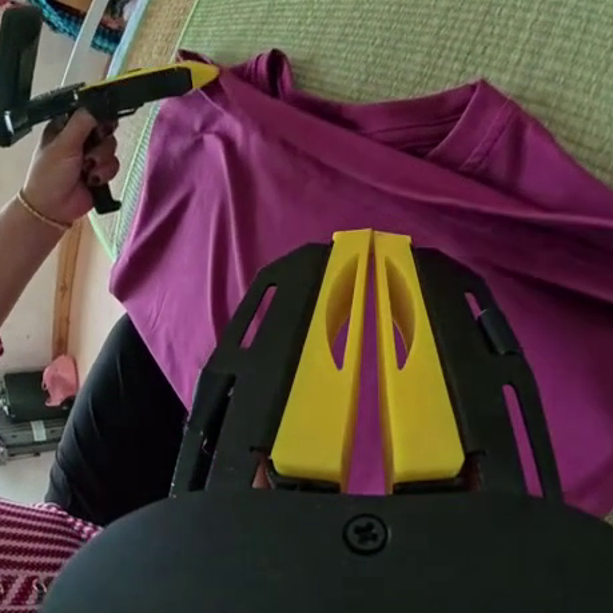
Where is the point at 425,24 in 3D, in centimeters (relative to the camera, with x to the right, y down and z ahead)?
(5.7, -14.2, 14.9)

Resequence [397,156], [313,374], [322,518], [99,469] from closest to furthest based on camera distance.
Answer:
[322,518] < [313,374] < [397,156] < [99,469]

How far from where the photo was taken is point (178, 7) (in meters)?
0.355

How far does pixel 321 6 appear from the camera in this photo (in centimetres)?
19.8

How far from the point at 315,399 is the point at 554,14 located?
17.8 cm

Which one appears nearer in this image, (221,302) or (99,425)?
(221,302)

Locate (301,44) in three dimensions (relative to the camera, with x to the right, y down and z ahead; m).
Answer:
(-0.008, -0.172, 0.211)

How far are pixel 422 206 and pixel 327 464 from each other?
12.0 cm

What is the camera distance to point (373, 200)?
169 millimetres

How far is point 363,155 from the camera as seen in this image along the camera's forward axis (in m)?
0.162

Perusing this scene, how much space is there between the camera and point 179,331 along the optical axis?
278 mm

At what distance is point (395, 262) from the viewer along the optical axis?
0.102 meters

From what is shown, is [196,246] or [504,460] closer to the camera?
[504,460]

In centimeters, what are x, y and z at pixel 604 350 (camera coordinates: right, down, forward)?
(10.2, 1.9, 10.4)

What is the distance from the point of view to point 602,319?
10.4 cm

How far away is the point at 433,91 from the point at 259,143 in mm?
114

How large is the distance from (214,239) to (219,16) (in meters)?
0.231

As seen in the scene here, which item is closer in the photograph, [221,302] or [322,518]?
[322,518]

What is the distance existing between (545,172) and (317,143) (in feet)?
0.369

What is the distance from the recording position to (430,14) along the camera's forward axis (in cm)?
14.6

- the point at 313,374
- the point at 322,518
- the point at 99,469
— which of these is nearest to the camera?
the point at 322,518

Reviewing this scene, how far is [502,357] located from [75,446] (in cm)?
41.4

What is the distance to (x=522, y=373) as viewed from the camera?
2.83 inches
